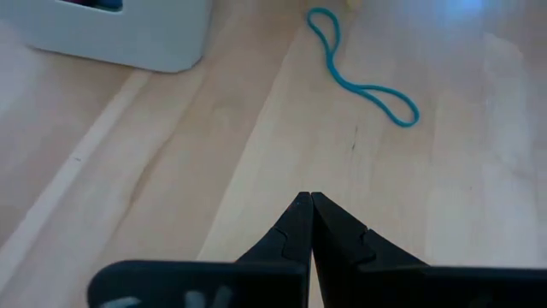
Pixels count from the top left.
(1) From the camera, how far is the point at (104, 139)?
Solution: 0.172 m
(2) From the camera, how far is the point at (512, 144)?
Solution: 0.246 m
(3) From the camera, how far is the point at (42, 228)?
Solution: 0.146 m
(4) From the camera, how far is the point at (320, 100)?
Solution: 0.219 m
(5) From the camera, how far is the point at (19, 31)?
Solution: 0.168 m
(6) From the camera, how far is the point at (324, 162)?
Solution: 0.198 m
